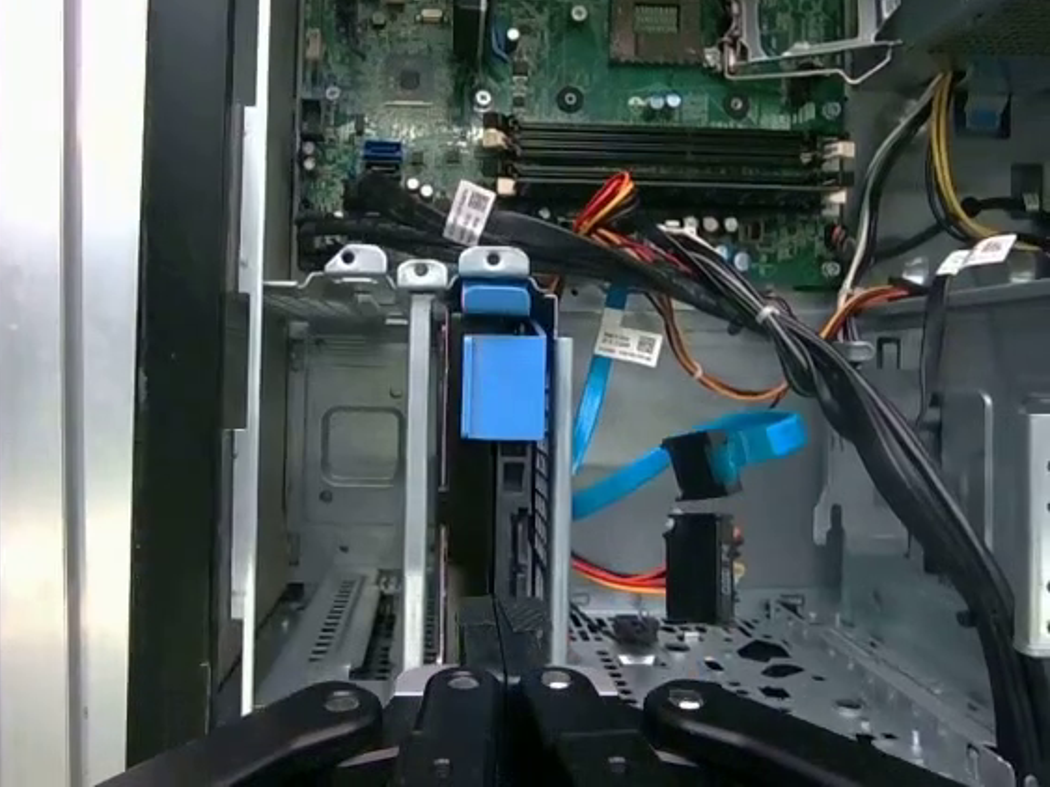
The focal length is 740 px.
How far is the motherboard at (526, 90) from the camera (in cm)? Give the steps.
Actual span ~ 24.2 cm
Endpoints: (301, 90), (843, 90)
Apparent span = 843 - 301 = 542 px
Depth = focal length * actual span / apparent span = 740 * 24.2 / 542 = 33.0 cm
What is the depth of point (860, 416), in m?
0.237
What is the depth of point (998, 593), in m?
0.208
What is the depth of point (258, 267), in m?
0.175
